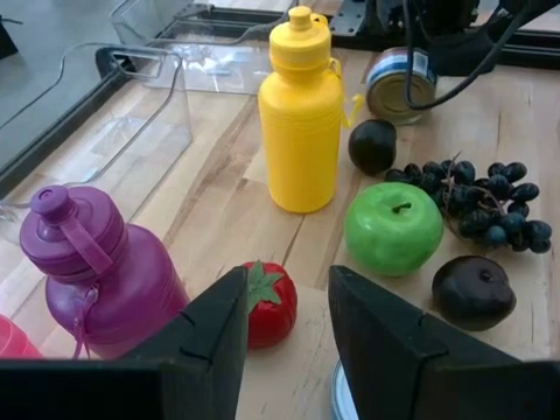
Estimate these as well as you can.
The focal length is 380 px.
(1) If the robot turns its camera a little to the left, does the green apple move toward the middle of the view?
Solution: no
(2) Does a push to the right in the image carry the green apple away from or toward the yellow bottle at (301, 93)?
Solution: away from
